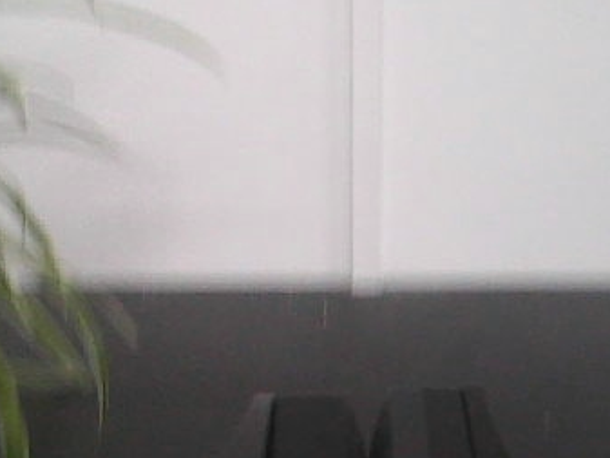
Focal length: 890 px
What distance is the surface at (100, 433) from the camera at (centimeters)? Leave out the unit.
56.9
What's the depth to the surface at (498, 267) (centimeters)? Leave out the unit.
83.6
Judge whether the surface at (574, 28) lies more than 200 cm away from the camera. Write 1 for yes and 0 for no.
0
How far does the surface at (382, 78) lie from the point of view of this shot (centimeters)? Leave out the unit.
79.3
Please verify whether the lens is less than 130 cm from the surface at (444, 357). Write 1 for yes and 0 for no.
1
